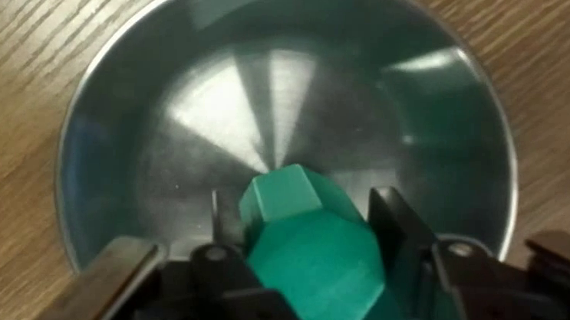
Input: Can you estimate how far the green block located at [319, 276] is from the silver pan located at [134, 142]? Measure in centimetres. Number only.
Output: 8.4
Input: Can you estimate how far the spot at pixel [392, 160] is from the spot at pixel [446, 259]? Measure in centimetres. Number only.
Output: 6.7
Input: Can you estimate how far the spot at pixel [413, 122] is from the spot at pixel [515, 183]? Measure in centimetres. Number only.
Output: 3.5
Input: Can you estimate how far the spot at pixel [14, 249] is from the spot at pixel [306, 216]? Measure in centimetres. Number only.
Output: 12.2
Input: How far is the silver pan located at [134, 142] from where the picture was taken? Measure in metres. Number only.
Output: 0.193
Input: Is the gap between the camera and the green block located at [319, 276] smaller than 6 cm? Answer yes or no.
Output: no
